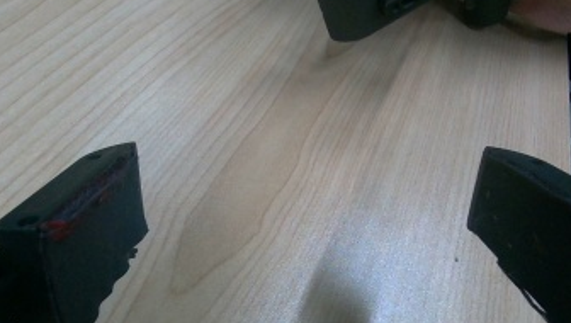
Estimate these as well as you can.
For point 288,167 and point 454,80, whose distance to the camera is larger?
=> point 454,80
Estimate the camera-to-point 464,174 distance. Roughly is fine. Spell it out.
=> sixteen centimetres
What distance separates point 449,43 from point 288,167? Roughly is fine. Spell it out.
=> fourteen centimetres
